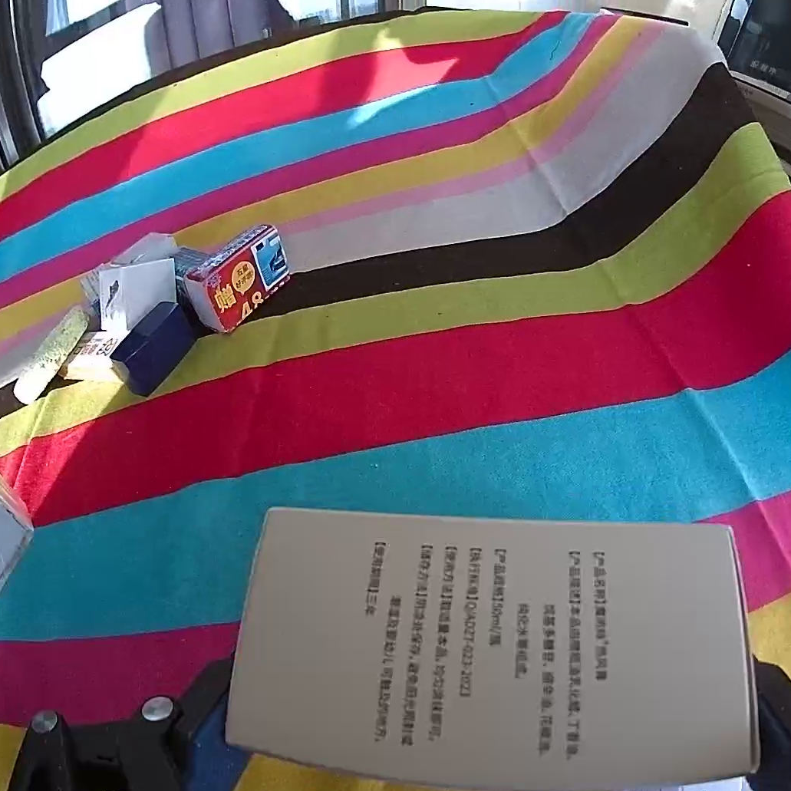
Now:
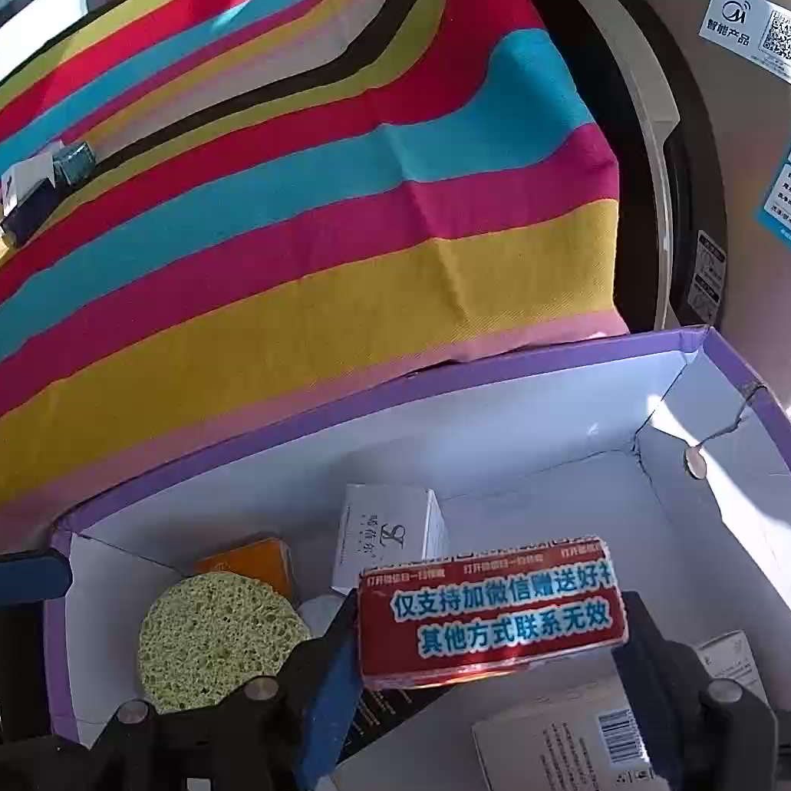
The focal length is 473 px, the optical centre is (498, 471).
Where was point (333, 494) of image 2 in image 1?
hidden
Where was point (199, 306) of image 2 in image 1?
hidden
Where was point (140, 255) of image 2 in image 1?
hidden
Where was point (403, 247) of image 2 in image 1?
[781, 594]
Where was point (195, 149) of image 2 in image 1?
[422, 335]
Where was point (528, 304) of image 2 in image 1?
out of view
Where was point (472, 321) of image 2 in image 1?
out of view
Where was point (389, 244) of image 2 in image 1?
[765, 589]
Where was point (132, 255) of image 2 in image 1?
hidden
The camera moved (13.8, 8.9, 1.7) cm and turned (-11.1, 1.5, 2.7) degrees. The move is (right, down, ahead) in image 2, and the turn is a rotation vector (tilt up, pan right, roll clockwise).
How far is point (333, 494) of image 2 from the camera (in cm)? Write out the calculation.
In image 1: hidden, so can't triangulate
Depth by eye: about 21.2 cm
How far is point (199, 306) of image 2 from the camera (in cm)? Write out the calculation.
In image 1: hidden, so can't triangulate
Depth by eye: about 13.9 cm
